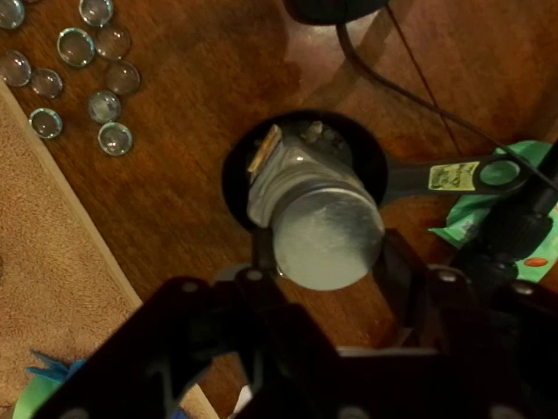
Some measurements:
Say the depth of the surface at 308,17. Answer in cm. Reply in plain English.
Its depth is about 23.7 centimetres.
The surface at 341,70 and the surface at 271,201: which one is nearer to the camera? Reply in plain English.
That would be the surface at 271,201.
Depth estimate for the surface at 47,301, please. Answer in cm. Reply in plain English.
The depth is 29.8 centimetres.
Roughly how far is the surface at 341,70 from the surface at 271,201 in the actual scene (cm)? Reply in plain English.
approx 11.8 centimetres
